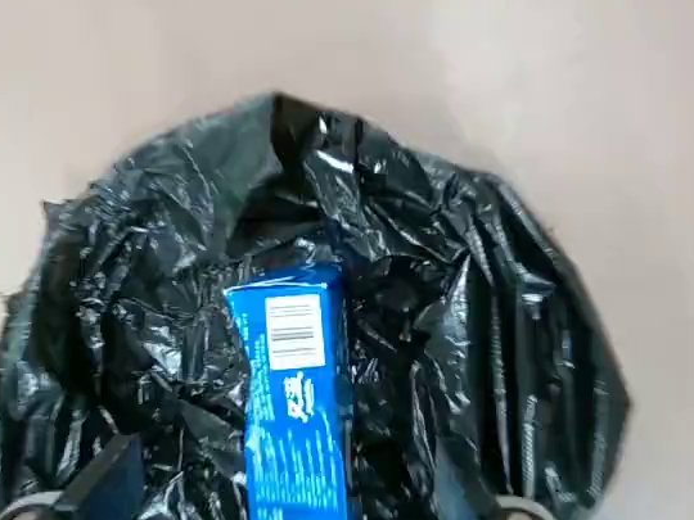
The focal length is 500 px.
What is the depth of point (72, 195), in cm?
34.5
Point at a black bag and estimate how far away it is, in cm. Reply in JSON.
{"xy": [486, 372], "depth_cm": 23.3}
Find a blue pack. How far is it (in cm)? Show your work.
Position in the image: (288, 313)
Edges: (245, 433), (351, 421)
Size in the image = √((351 - 245)² + (433 - 421)²) = 107 px
Actual size ≈ 5.4 cm
Depth = focal length · actual size / size in the image = 500 · 5.4 / 107 = 25.2 cm
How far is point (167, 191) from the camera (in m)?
0.30
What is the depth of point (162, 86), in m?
0.31
